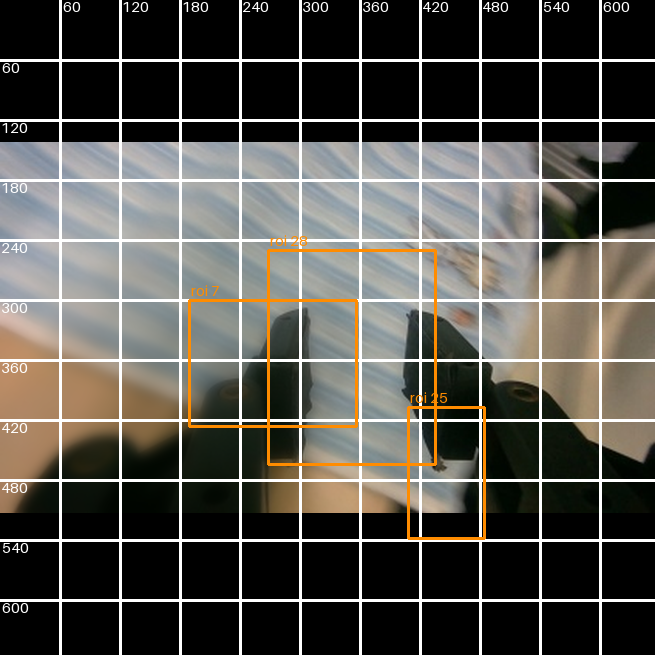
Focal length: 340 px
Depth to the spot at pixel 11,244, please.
Around 14.9 centimetres.
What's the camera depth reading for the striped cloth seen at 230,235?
The depth is 17.1 centimetres.
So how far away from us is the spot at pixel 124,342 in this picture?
About 15.0 centimetres from the camera.
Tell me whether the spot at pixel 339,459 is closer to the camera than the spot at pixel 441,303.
yes
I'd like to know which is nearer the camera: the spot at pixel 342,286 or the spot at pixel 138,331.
The spot at pixel 138,331 is in front.
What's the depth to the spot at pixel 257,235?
It's 17.4 centimetres away.
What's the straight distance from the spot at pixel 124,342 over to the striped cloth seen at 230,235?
About 7.1 centimetres apart.
